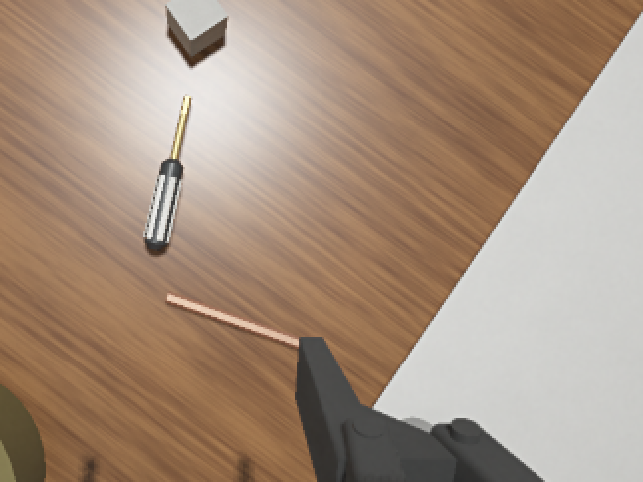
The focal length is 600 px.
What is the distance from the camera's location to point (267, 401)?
0.31 m

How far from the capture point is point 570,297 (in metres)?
1.07

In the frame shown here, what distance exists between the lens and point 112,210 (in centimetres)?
29.8

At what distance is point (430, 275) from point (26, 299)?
0.685 ft

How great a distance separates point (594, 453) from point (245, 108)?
95.4cm

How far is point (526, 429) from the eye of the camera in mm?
1036

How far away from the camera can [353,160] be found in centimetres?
32.7

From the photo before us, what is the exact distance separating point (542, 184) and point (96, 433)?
36.54 inches

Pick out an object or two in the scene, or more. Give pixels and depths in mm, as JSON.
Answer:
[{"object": "block", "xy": [196, 18], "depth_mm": 292}, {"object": "screwdriver", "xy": [168, 190], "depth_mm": 293}]

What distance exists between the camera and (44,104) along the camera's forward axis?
0.29m

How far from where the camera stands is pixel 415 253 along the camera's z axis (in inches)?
13.00

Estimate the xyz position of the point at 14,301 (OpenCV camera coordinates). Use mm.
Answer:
(-155, 32, 285)

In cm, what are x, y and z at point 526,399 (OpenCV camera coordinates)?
(31.2, 24.7, 104.0)

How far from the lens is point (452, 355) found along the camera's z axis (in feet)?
3.35
